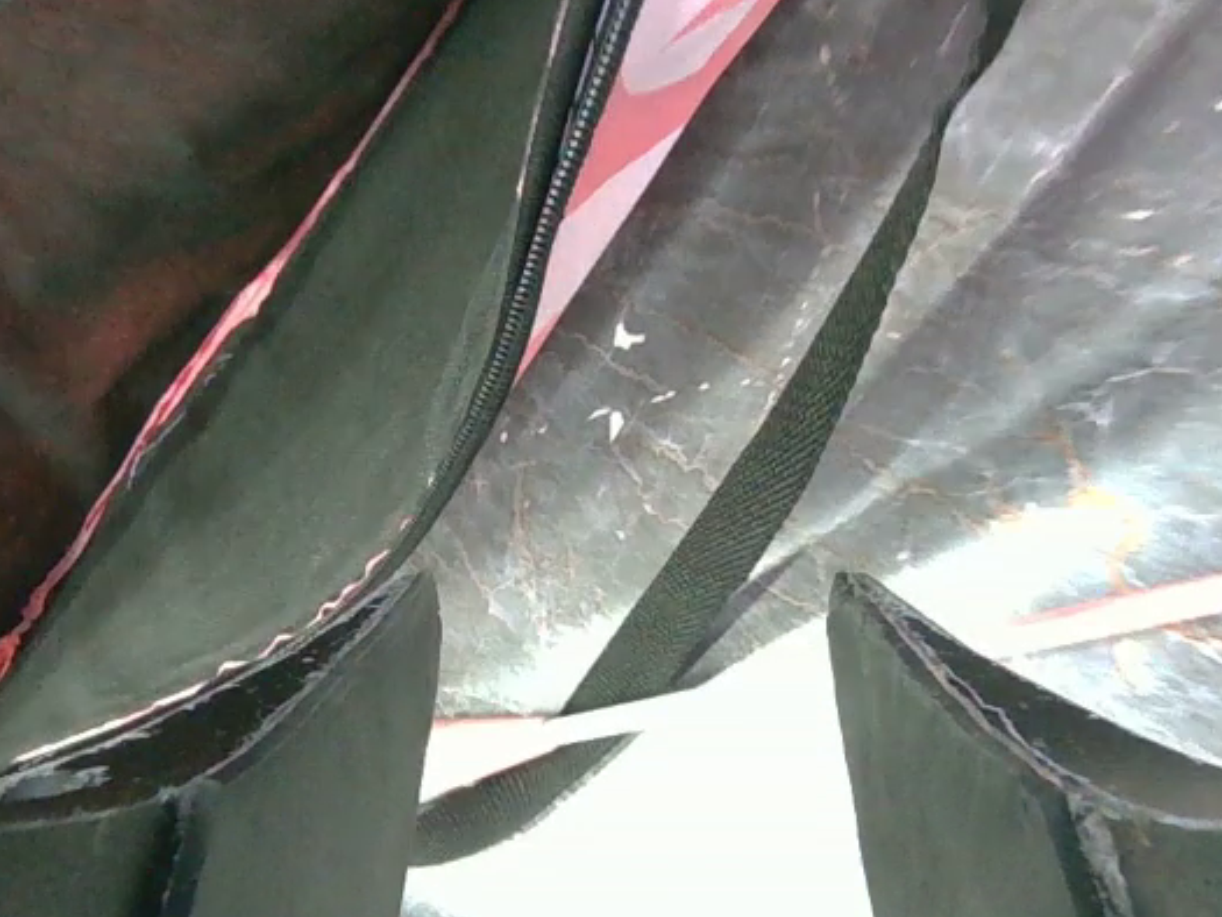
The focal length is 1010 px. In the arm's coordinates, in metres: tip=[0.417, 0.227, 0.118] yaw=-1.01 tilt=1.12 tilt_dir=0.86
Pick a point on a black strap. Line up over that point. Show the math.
Black strap: pixel (466, 820)
Going straight down, the gripper lands at: (878, 606)
Gap right in the picture: about -0.134 m
Gap up in the picture: about -0.062 m
Picture right, in the arm's axes = (cos(yaw), sin(yaw)) = (cos(-1.01), sin(-1.01)) = (0.532, -0.847)
Picture up, in the arm's axes = (-sin(yaw), cos(yaw)) = (0.847, 0.532)
Move = gap right * picture right + gap up * picture up = -0.134 * (0.532, -0.847) + (-0.062) * (0.847, 0.532) = (-0.124, 0.081) m
Goal = tip + move = (0.417, 0.227) + (-0.124, 0.081) = (0.293, 0.308) m
Length of the move = sqrt((-0.124)^2 + 0.081^2) = 0.148 m
Lined up before moving (within 0.02 m)? 0.148 >= 0.02, so no
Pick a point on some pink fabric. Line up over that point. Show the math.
Pink fabric: pixel (680, 47)
Going straight down, the gripper lands at: (878, 606)
Gap right in the picture: about -0.022 m
Gap up in the picture: about 0.123 m
Picture right, in the arm's axes = (cos(yaw), sin(yaw)) = (cos(-1.01), sin(-1.01)) = (0.532, -0.847)
Picture up, in the arm's axes = (-sin(yaw), cos(yaw)) = (0.847, 0.532)
Move = gap right * picture right + gap up * picture up = -0.022 * (0.532, -0.847) + 0.123 * (0.847, 0.532) = (0.092, 0.084) m
Goal = tip + move = (0.417, 0.227) + (0.092, 0.084) = (0.509, 0.311) m
Length of the move = sqrt(0.092^2 + 0.084^2) = 0.125 m
Lined up before moving (within 0.02 m)? 0.125 >= 0.02, so no
